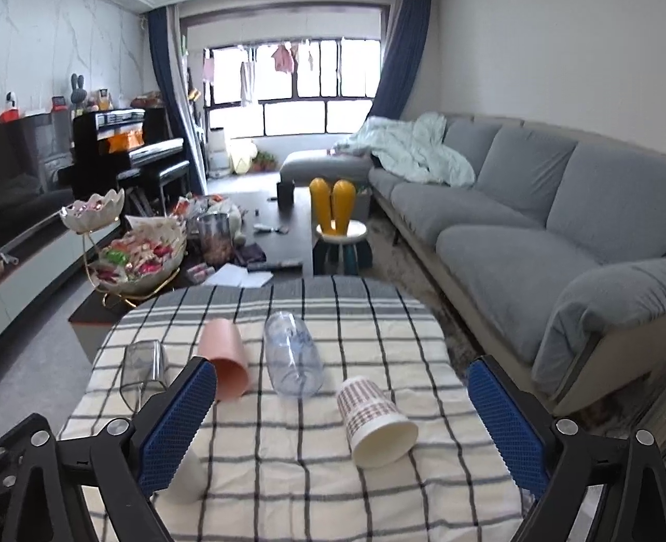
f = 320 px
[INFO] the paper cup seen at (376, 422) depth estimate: 28.4 cm
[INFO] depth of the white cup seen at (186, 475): 24.6 cm
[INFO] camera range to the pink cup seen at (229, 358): 36.3 cm
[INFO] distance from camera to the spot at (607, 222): 87.7 cm
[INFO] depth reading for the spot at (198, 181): 315.9 cm
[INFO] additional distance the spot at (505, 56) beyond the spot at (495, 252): 77.8 cm
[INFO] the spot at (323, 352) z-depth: 47.2 cm
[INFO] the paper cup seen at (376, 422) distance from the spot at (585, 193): 135.4 cm
